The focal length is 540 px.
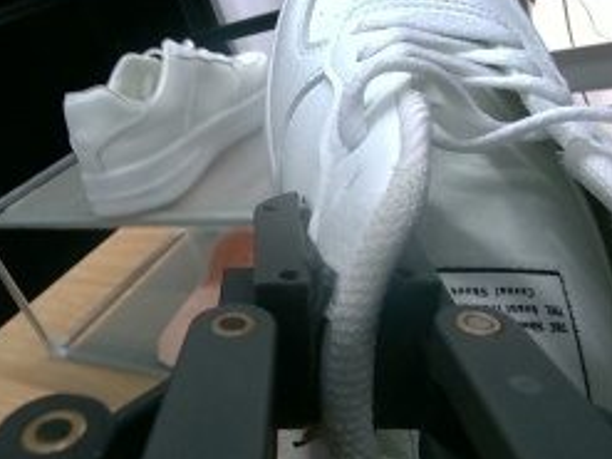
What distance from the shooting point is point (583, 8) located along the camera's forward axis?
5.687 feet

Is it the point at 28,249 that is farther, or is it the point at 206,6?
the point at 206,6

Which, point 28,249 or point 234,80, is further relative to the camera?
point 28,249

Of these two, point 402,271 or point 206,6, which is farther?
point 206,6

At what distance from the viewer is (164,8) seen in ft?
4.970

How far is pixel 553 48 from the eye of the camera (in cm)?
176.4

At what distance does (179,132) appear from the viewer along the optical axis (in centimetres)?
41.6

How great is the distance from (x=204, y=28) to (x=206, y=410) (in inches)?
66.19

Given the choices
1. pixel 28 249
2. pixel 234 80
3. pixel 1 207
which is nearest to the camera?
pixel 234 80

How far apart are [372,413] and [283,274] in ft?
0.082

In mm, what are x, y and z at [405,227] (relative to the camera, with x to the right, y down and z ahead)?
(15, 0, 84)

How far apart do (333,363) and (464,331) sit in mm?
20

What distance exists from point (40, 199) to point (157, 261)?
0.227 meters

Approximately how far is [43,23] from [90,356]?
1217 mm

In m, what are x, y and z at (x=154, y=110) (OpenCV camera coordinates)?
(-0.113, -0.089, 0.393)

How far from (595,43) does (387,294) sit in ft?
6.578

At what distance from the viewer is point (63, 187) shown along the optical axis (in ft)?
1.808

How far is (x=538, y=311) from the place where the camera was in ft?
0.352

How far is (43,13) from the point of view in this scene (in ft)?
4.710

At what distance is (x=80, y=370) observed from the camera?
586mm

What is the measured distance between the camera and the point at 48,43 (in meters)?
1.463

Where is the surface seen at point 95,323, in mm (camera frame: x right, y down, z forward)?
(-259, 115, 653)

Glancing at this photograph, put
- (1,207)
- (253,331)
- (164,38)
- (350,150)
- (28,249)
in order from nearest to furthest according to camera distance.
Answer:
1. (253,331)
2. (350,150)
3. (1,207)
4. (28,249)
5. (164,38)
